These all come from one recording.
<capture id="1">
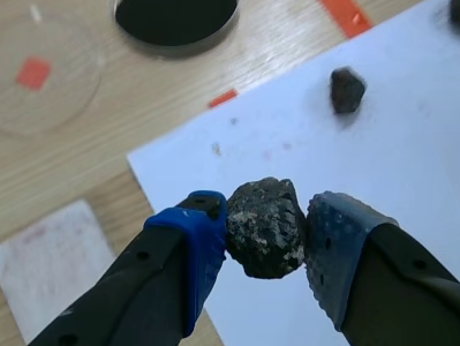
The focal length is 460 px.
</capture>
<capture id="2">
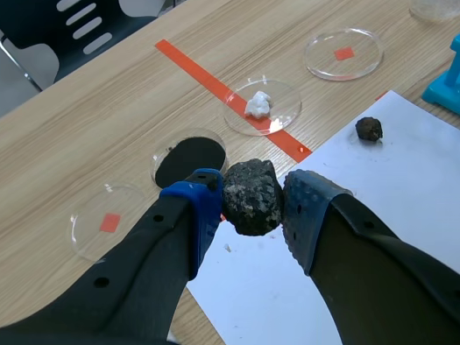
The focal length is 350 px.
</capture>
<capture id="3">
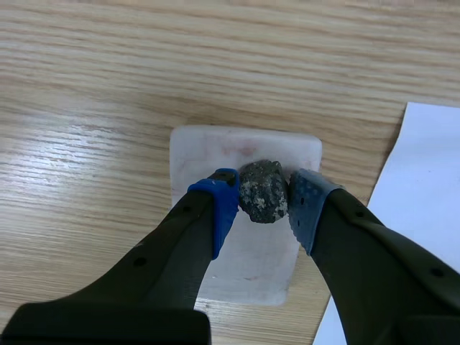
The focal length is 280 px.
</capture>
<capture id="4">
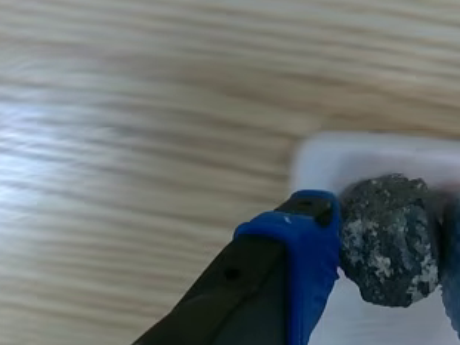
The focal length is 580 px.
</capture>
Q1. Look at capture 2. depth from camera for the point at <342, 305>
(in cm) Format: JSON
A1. {"result_cm": 10.4}

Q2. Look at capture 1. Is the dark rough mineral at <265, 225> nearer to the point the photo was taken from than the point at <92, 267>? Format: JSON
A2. {"result": true}

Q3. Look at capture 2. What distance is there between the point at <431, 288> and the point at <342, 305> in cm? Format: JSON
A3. {"result_cm": 3.8}

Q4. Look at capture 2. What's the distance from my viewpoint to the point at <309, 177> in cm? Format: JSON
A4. {"result_cm": 13.1}

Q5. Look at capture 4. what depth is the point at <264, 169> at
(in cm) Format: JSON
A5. {"result_cm": 13.3}

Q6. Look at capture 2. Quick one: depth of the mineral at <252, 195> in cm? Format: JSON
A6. {"result_cm": 12.9}

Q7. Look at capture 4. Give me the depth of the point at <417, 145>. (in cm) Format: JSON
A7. {"result_cm": 11.8}

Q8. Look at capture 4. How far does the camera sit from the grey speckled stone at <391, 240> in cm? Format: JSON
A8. {"result_cm": 12.3}

